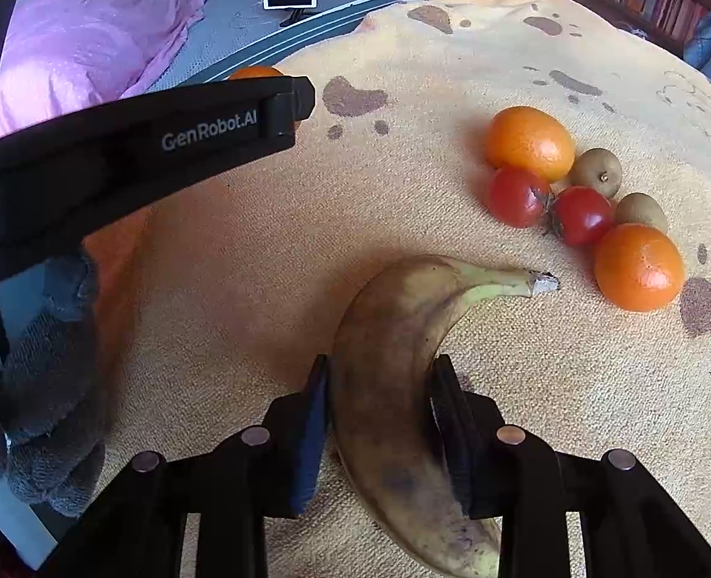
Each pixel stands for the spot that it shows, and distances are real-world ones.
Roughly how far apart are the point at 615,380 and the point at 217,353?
0.16 metres

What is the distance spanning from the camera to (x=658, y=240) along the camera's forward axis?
109mm

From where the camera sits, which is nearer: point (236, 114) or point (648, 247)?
point (236, 114)

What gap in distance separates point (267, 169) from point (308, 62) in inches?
3.77

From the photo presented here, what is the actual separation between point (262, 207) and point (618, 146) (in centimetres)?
20.4

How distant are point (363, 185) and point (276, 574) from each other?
0.17 metres

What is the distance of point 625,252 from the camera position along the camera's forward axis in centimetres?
11.5

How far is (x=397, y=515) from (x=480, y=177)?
152 millimetres

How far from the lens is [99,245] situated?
162mm

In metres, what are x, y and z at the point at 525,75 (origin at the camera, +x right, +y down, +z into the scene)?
(0.115, -0.145, 0.205)

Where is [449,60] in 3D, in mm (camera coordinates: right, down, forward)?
(64, -160, 221)

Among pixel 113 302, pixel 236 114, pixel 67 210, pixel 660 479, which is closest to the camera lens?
pixel 67 210

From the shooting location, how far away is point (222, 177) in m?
0.18

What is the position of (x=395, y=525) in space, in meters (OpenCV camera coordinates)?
(0.010, 0.067, 0.089)

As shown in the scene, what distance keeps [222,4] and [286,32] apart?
177.6 cm

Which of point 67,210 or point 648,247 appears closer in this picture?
point 67,210

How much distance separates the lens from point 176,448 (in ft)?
0.39

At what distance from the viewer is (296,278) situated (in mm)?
151

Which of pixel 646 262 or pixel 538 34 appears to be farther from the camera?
pixel 538 34

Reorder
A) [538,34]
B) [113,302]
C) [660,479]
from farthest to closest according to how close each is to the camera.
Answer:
1. [538,34]
2. [113,302]
3. [660,479]

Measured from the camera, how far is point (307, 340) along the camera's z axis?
0.14 meters

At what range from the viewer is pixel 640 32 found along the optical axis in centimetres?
88.5

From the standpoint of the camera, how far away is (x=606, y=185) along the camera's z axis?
0.14 m
